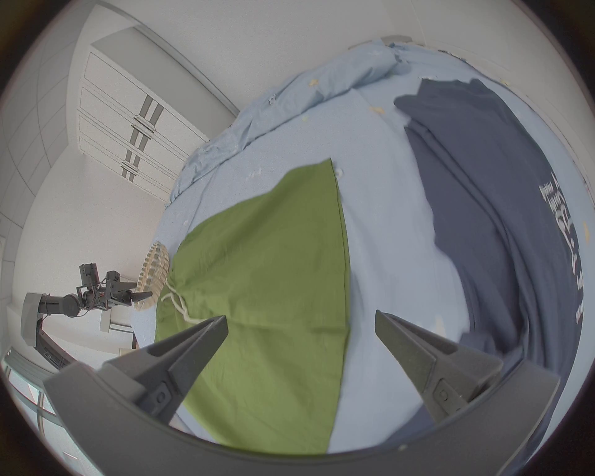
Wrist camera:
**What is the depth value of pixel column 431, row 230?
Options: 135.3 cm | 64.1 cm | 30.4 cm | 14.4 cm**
14.4 cm

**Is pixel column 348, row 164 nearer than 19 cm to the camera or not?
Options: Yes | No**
No

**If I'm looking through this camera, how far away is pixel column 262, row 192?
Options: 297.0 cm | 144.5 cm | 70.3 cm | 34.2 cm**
34.2 cm

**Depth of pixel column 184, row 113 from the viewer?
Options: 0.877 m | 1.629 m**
0.877 m

